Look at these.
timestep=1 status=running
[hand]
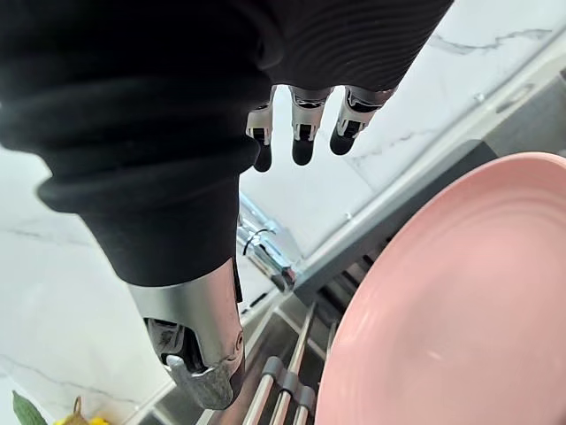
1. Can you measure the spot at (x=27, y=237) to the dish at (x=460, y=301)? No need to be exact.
653 millimetres
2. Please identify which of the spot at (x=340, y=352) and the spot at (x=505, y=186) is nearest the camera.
the spot at (x=505, y=186)
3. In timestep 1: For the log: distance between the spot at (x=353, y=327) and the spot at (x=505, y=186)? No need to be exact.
134 millimetres
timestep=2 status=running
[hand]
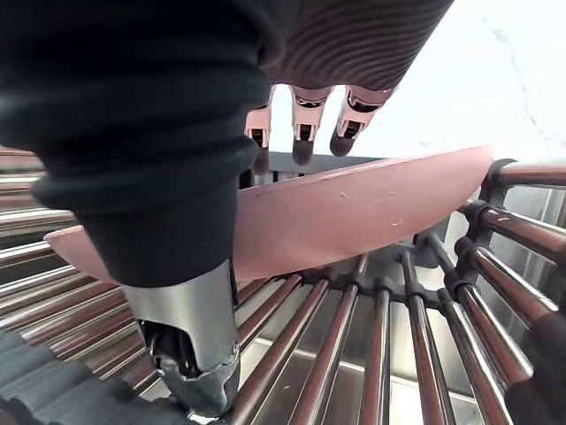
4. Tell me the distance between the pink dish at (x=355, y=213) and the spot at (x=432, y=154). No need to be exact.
35 millimetres
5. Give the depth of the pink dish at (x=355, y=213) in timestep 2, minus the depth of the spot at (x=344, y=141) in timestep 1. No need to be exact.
-78 millimetres
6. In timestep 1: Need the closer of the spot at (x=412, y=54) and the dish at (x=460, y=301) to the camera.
the spot at (x=412, y=54)
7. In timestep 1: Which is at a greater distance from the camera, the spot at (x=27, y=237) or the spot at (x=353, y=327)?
the spot at (x=27, y=237)
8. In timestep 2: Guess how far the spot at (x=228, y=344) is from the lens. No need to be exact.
71 millimetres
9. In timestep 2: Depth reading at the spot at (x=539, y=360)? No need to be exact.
76 millimetres
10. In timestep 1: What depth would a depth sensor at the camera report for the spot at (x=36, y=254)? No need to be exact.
496 millimetres
